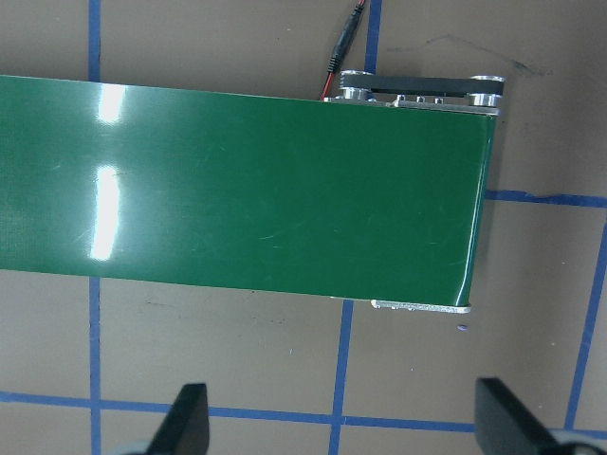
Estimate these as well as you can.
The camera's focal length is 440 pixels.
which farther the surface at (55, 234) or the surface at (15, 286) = the surface at (15, 286)
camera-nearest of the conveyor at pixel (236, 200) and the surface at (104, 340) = the conveyor at pixel (236, 200)
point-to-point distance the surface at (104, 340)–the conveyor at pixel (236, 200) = 8.5 inches
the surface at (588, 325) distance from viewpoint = 16.9 inches
